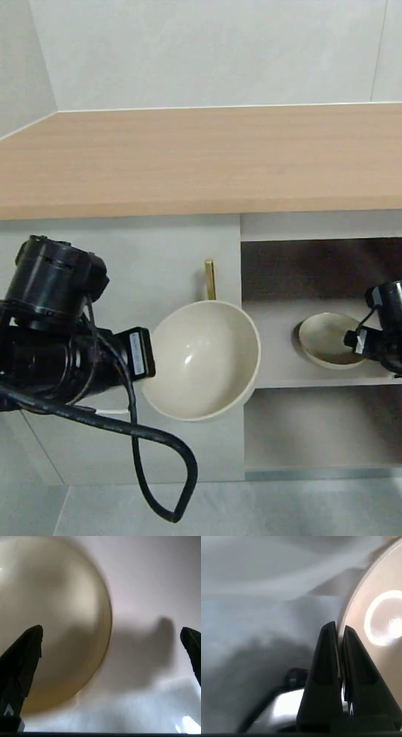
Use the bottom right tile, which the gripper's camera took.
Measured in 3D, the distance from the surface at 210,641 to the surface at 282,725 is 348 millimeters.
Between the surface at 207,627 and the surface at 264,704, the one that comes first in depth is the surface at 264,704.
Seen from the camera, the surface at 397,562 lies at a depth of 119 millimeters.
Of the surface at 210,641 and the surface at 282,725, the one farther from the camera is the surface at 210,641.
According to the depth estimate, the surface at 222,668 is 636 millimeters from the camera.
